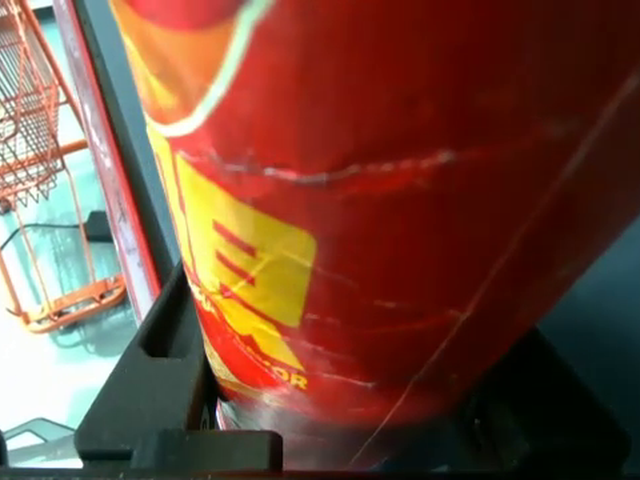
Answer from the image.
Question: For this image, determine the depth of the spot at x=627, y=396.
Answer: 0.19 m

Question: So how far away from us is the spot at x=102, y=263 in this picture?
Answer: 1.25 m

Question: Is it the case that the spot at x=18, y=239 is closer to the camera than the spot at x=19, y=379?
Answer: no

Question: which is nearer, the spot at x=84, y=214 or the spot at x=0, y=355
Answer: the spot at x=0, y=355

